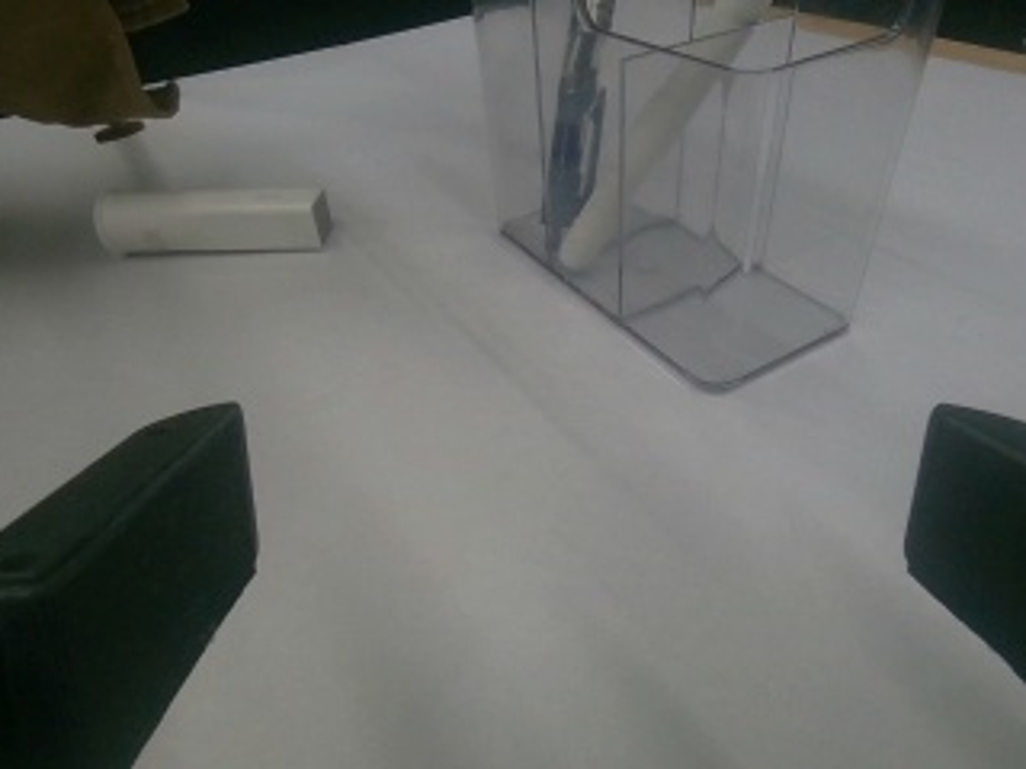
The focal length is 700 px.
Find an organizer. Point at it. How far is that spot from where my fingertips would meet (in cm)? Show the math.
Where the fingertips would meet: at (557, 425), depth ≈ 11.2 cm
Organizer: at (700, 120), depth ≈ 15.3 cm
Forward = object depth − fingertip depth = 15.3 − 11.2 = 4.1 cm
Right of the fingertips ≈ 3.5 cm
Down from the fingertips ≈ -6.5 cm
Straight-line distance = √(forward² + right² + down²) = √(4.1² + 3.5² + (-6.5)²) = 8.4 cm
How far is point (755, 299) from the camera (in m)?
0.18
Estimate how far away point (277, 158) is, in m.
0.36
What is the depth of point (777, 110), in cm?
14.7
